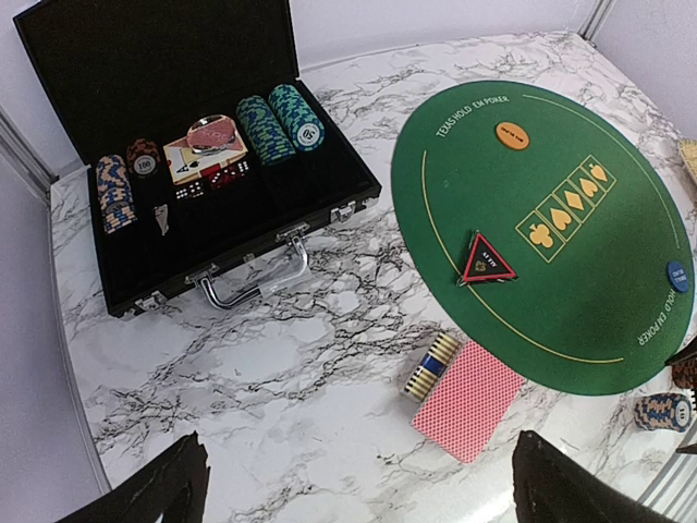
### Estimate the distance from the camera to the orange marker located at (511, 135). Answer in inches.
17.8 inches

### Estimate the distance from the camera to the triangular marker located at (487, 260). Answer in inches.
14.2 inches

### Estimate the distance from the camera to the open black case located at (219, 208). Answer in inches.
14.2 inches

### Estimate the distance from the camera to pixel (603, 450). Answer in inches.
11.4 inches

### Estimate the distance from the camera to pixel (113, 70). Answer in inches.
11.6 inches

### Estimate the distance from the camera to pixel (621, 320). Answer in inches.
13.8 inches

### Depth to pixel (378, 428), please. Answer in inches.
11.8 inches

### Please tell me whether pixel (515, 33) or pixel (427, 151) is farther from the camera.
pixel (515, 33)

